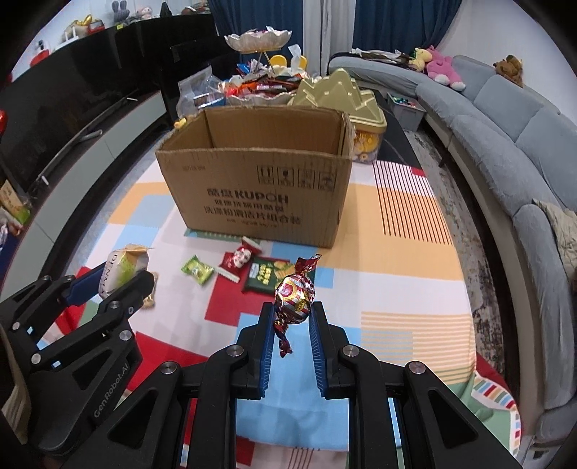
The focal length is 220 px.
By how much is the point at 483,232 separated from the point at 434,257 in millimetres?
938

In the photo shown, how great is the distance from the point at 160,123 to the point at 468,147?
2064 mm

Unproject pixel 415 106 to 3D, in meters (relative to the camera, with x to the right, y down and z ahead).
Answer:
(0.973, -1.112, 1.283)

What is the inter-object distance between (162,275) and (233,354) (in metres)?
0.290

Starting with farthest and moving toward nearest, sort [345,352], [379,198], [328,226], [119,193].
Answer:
[119,193], [379,198], [328,226], [345,352]

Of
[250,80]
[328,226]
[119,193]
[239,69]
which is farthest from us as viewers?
[119,193]

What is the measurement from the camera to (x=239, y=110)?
0.974ft

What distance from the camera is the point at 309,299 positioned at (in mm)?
118

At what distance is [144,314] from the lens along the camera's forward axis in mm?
265

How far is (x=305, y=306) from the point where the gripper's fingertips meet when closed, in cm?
1.8

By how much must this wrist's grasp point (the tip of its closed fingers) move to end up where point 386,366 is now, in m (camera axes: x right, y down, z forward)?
(0.034, 0.007, -0.060)

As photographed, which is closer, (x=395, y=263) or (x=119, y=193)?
(x=395, y=263)

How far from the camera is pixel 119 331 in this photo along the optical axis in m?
0.080

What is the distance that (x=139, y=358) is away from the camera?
0.080 meters

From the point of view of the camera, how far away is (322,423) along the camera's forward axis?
193mm

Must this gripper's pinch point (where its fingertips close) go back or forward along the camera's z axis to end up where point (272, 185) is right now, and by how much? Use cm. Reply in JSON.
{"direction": "forward", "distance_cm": 10.8}

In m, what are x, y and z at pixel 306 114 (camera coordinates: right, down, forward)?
(0.022, -0.202, 0.291)

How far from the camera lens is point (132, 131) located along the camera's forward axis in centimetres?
107.9

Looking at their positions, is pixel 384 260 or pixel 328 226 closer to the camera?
pixel 328 226

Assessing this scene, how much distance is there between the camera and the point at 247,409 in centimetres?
20.3

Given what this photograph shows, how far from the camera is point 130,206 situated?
0.394 meters

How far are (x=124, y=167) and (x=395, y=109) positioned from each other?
202.5 centimetres

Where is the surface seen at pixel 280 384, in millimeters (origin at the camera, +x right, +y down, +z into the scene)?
(-13, 156, 222)

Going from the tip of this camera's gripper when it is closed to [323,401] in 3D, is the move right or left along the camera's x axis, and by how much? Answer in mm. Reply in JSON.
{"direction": "right", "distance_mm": 35}

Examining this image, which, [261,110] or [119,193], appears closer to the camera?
[261,110]

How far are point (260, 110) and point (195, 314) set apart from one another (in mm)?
313

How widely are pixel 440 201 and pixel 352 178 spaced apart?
863 mm
